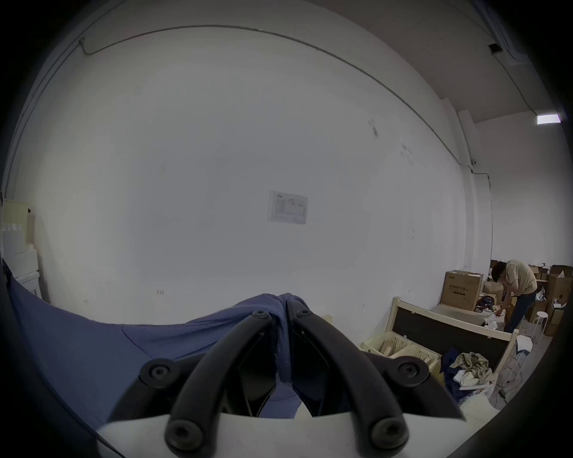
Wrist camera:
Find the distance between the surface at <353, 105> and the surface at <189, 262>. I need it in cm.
Straight line: 166.8 cm.
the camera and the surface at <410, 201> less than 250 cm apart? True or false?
True.
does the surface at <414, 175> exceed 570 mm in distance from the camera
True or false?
True.
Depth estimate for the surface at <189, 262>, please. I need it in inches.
Close to 29.9 in.
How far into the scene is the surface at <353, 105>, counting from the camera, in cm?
Somewhere near 112.9 cm.
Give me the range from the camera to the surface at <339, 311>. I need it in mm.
The depth is 1055 mm.
